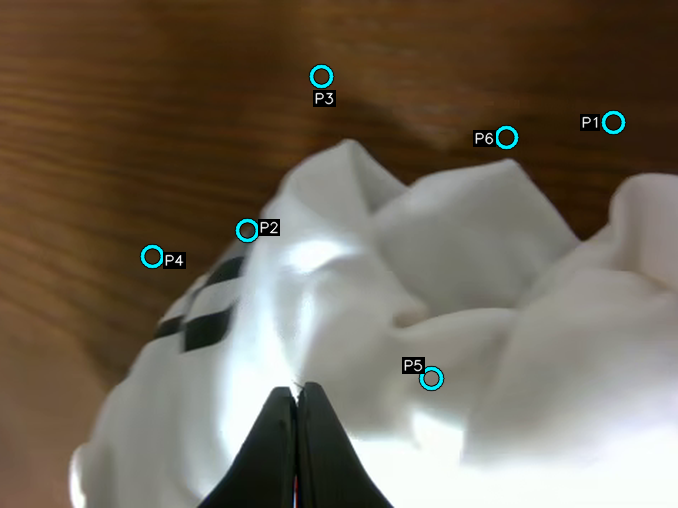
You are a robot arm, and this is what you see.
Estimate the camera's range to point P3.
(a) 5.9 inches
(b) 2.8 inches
a
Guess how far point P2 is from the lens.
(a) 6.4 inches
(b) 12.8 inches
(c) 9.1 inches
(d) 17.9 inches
a
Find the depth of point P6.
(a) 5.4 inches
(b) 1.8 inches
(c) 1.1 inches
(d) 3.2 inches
a
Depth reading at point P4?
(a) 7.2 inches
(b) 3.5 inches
a
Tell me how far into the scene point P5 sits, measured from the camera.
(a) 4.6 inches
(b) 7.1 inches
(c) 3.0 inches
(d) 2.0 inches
a
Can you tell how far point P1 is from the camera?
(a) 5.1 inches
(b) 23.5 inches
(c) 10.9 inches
a
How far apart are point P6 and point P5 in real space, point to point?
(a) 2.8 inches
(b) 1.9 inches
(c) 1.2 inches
a
